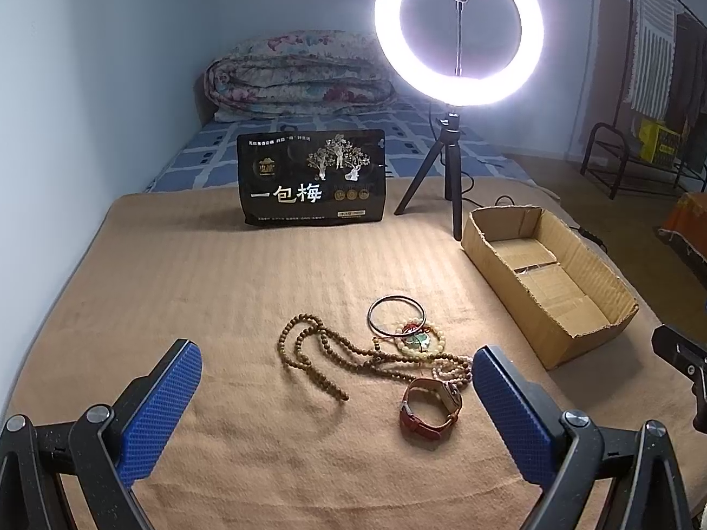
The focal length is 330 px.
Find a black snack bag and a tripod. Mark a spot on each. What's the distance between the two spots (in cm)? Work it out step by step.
Black snack bag: pixel (293, 176), depth ≈ 51.7 cm
Tripod: pixel (449, 137), depth ≈ 49.3 cm
Gap across the image ≈ 25.9 cm
Depth gap = 51.7 - 49.3 = 2.4 cm
Straight-line distance = √(gap across the image² + depth gap²) = √(25.9² + 2.4²) = 26.0 cm
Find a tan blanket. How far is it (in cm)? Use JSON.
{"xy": [269, 477], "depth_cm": 23.6}
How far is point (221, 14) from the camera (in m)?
1.248
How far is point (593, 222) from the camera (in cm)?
123.1
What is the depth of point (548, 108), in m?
1.653
